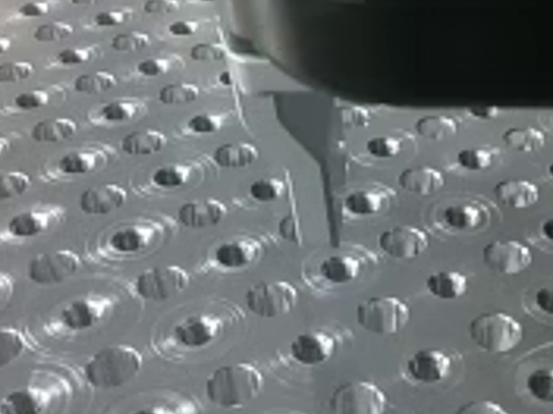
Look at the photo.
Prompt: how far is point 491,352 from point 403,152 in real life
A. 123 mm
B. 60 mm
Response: B.

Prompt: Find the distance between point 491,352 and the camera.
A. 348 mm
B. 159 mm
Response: B.

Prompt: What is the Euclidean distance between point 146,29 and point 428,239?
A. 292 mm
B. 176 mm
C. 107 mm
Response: C.

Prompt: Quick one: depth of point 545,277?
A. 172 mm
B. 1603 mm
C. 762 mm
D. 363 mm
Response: A.

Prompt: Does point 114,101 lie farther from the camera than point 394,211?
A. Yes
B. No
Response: A.

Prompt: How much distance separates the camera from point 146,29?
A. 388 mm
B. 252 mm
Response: B.

